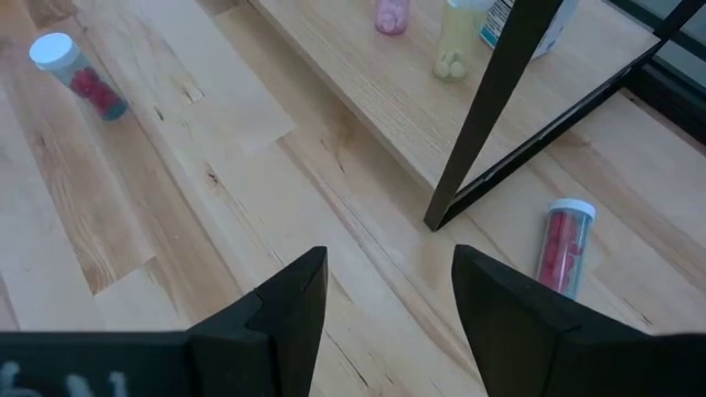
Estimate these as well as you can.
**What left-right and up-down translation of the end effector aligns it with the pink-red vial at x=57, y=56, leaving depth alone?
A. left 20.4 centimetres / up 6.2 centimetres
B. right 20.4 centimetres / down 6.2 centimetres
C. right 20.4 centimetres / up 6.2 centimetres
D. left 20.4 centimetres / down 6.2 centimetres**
A

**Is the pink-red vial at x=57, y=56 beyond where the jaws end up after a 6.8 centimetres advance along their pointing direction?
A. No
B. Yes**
B

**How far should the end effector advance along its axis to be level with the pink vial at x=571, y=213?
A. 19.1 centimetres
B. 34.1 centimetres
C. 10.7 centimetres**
C

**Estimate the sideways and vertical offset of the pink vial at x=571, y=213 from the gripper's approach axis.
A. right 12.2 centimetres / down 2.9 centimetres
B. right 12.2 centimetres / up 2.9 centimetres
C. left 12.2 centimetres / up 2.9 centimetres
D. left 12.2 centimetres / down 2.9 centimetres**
A

